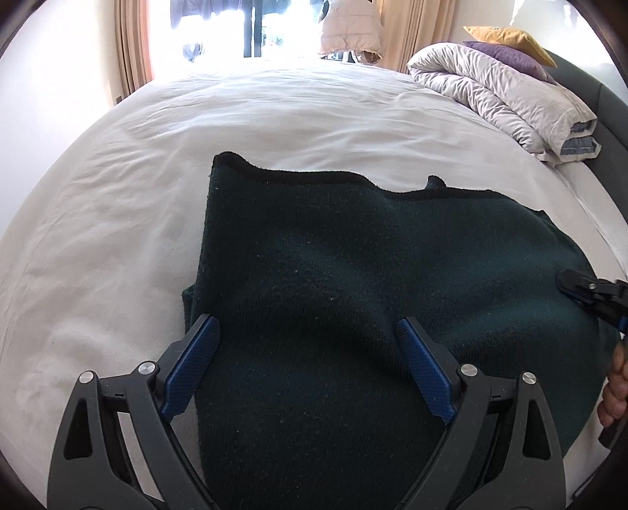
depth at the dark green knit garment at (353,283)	13.2 cm
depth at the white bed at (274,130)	28.5 cm
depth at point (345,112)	36.6 cm
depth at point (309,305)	11.8 cm
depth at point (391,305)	13.3 cm
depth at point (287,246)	14.4 cm
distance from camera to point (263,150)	24.9 cm
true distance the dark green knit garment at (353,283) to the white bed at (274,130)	24.4 cm
